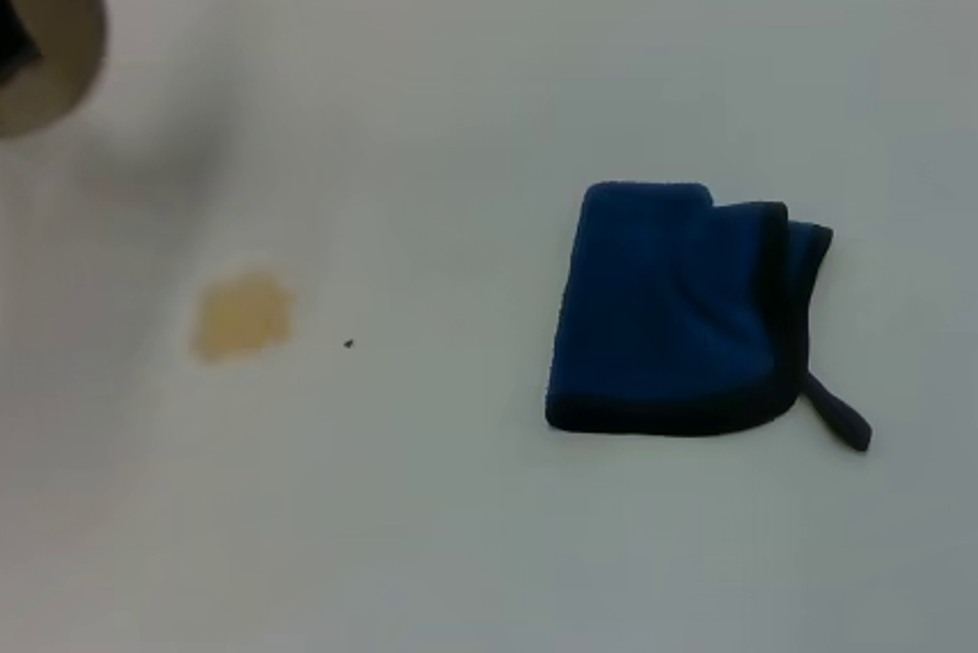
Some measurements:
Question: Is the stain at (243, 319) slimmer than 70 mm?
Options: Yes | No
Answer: Yes

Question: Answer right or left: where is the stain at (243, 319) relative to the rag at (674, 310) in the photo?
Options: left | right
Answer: left

